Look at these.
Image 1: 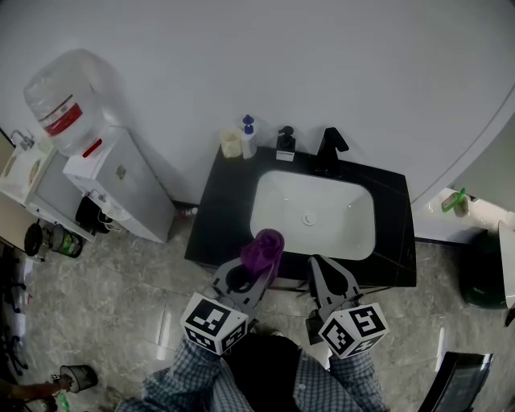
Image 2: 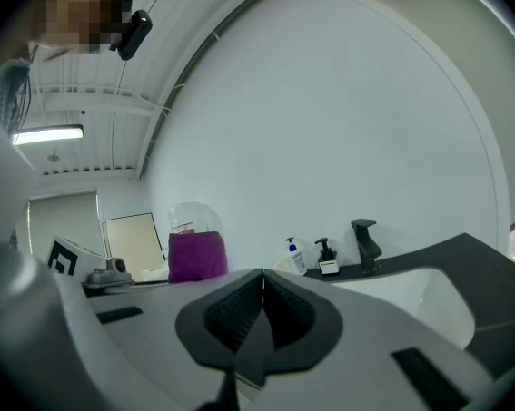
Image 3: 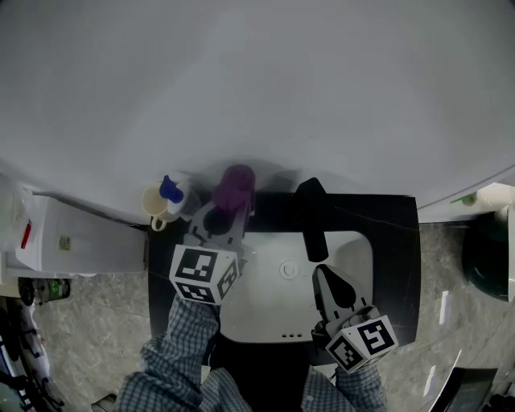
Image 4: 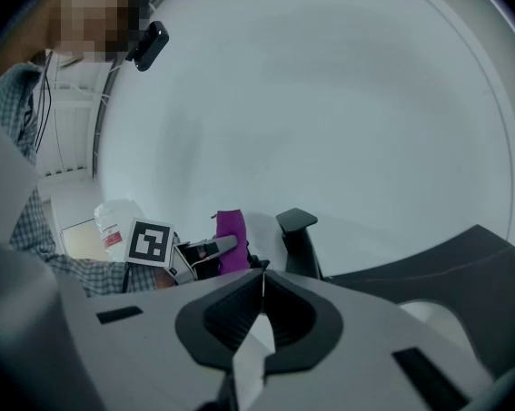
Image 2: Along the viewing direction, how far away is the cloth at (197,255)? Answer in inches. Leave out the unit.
5.3
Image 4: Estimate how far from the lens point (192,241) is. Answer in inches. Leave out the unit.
18.7
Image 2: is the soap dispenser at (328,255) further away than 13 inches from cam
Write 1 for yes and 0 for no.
1
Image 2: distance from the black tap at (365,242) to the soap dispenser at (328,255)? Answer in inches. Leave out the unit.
6.5
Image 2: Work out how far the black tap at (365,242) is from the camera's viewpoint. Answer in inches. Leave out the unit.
14.2
